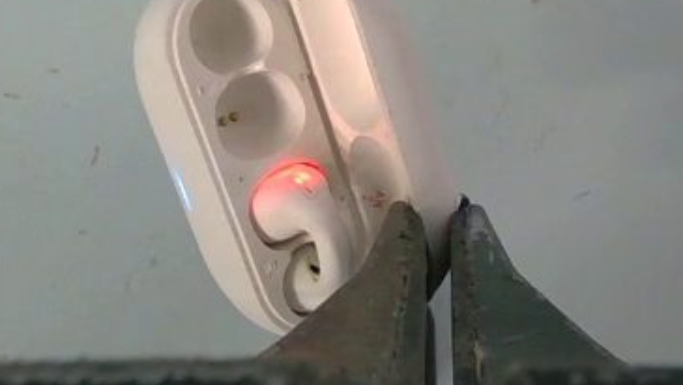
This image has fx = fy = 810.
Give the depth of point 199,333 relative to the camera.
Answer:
14.1 inches.
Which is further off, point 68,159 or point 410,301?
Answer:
Point 68,159.
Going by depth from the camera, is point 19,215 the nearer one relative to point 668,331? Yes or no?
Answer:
Yes.
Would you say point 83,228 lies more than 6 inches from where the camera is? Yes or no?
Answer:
Yes.
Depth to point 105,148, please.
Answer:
13.1 inches.
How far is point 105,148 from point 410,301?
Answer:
10.1 inches.
